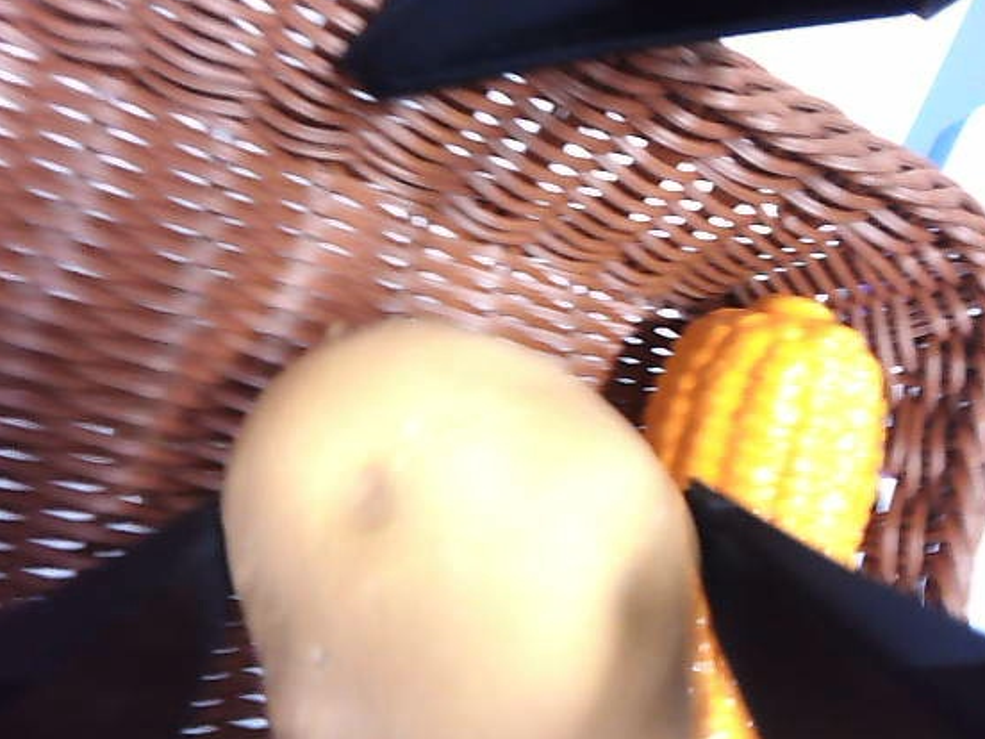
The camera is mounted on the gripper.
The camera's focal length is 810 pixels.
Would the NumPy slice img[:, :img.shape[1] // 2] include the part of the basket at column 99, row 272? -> yes
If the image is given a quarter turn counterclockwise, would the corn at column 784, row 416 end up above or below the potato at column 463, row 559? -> above
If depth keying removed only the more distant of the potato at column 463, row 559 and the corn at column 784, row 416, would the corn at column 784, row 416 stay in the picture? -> no
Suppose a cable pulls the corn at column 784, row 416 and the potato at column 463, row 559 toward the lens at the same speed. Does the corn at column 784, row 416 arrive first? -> no
